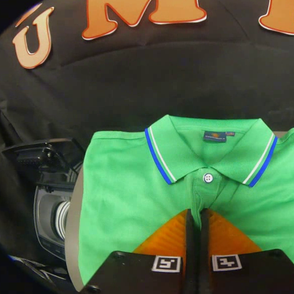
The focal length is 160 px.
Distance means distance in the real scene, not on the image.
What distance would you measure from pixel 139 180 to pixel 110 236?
7.9 centimetres

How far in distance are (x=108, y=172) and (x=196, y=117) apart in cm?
54.1

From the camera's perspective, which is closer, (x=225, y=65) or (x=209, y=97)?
(x=225, y=65)

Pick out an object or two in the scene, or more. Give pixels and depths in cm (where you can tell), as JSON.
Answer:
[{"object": "small dark washing machine", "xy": [49, 213]}, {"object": "folded green polo shirt", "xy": [153, 213], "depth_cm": 14.6}]

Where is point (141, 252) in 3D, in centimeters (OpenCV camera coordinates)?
(-1.0, 7.3, 7.9)

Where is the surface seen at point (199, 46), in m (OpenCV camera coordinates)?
(0.134, -0.357, 0.388)

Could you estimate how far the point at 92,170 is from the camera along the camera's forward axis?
198 millimetres

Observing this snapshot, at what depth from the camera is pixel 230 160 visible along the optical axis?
153 millimetres

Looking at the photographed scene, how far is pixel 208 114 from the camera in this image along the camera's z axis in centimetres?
61.7

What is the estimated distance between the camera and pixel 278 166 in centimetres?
12.9

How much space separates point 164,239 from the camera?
0.095 metres

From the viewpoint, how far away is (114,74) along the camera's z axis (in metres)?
0.519

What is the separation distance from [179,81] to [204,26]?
0.806 ft

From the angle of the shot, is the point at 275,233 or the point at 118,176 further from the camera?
the point at 118,176

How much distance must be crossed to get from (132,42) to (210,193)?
51.3 cm

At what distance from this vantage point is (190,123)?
218 mm

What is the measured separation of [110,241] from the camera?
5.03 inches

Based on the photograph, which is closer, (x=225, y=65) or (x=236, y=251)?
(x=236, y=251)
